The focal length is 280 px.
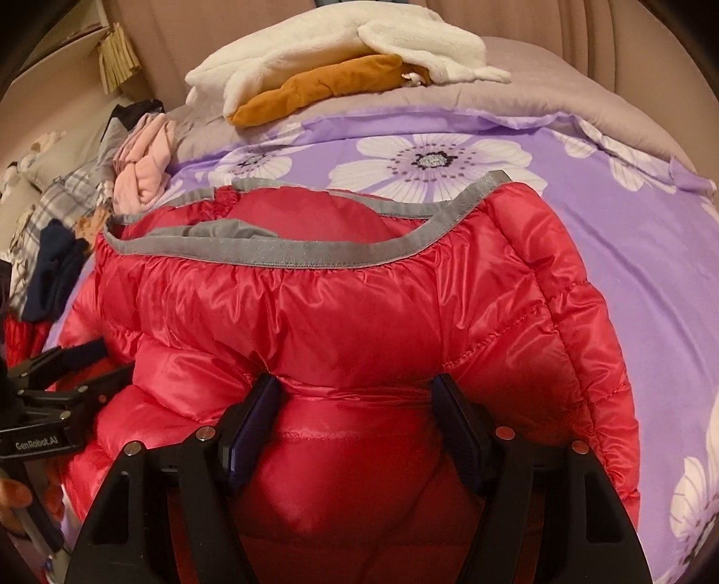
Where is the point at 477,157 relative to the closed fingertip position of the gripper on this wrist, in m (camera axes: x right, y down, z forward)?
(0.131, -0.204, 0.126)

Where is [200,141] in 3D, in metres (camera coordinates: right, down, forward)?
(-0.351, -0.364, 0.455)

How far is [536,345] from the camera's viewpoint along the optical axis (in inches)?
3.59

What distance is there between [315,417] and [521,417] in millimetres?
82

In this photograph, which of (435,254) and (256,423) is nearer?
(256,423)

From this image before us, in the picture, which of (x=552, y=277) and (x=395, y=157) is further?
(x=395, y=157)

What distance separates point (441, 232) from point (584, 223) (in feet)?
0.544

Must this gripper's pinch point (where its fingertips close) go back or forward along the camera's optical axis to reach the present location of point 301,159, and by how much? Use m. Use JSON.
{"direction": "forward", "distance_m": 0.216}

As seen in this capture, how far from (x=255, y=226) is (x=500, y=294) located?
111 mm

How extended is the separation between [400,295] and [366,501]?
7.4 centimetres

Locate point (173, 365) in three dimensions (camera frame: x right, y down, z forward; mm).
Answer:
(-81, 25, 99)

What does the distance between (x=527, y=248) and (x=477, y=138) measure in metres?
0.275

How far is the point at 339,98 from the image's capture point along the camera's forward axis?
344 mm

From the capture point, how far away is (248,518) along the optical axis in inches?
2.44

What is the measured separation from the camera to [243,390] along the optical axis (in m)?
0.102

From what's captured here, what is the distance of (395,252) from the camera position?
0.363ft

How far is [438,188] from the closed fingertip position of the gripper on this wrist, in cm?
19.3

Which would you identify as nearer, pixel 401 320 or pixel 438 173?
pixel 401 320

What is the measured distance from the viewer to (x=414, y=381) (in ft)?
0.350

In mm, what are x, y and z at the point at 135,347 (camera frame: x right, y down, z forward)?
(-123, 22, 114)

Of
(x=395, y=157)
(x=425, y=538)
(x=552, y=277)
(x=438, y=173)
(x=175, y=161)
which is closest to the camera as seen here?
(x=425, y=538)

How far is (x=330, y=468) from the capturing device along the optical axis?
0.081 meters

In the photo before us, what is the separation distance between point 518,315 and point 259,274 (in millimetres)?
105

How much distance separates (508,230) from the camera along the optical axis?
11.0 cm

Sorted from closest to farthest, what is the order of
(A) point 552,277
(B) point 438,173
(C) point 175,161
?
(A) point 552,277, (B) point 438,173, (C) point 175,161

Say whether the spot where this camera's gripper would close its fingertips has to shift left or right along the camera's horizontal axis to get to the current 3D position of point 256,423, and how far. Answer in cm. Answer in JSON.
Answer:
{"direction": "left", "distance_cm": 3.5}

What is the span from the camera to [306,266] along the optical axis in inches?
3.98
